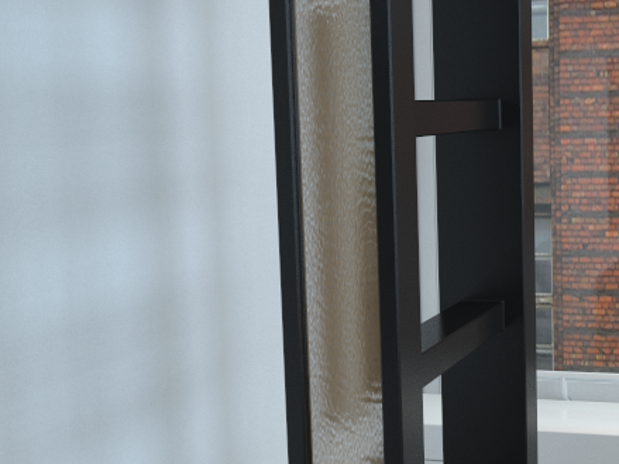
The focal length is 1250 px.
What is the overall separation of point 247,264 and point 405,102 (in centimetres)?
97

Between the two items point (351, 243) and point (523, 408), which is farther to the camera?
point (523, 408)

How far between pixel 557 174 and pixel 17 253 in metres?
1.63

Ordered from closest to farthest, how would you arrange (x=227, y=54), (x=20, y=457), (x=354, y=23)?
(x=354, y=23) → (x=20, y=457) → (x=227, y=54)

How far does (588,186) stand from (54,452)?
162 cm

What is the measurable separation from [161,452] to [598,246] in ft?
4.46

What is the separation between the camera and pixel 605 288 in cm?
284

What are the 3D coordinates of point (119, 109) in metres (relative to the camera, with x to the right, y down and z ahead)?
(-0.26, -0.17, 1.73)

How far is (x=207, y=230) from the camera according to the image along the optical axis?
198cm

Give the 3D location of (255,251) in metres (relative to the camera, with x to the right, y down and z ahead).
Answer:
(-0.09, 0.03, 2.14)

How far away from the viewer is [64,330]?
1.61 meters

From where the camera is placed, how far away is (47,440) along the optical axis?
1.57 meters

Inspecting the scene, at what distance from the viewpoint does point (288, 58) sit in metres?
1.18

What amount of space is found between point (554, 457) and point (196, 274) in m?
1.03

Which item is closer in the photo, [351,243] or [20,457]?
[351,243]

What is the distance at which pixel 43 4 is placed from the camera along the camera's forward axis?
157 cm

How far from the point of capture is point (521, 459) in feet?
5.51

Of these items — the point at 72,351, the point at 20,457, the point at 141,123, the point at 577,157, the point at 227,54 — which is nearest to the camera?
the point at 20,457

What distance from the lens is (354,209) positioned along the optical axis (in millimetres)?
1181

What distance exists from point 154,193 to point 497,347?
54 cm

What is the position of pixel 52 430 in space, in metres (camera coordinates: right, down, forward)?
(-0.32, 0.25, 1.58)

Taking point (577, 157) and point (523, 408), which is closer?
point (523, 408)

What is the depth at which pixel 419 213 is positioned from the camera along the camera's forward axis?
2.98 metres
